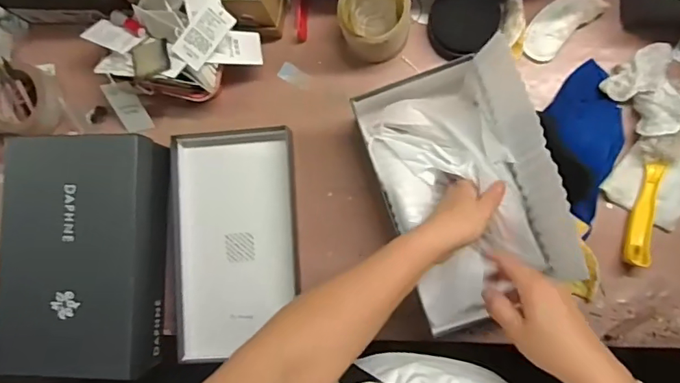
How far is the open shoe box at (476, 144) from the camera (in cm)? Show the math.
Edge pixels: (402, 79), (486, 319)
Real size ≈ 28.8 cm
Apparent size = √((486 - 402)² + (319 - 79)²) = 254 px
Focal length ≈ 500 px
Depth = focal length × real size / apparent size = 500 × 28.8 / 254 = 56.7 cm
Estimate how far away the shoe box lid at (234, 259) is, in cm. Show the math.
Edge pixels: (216, 132), (225, 360)
Real size ≈ 30.9 cm
Apparent size = √((225 - 216)² + (360 - 132)²) = 228 px
Depth = focal length × real size / apparent size = 500 × 30.9 / 228 = 67.8 cm
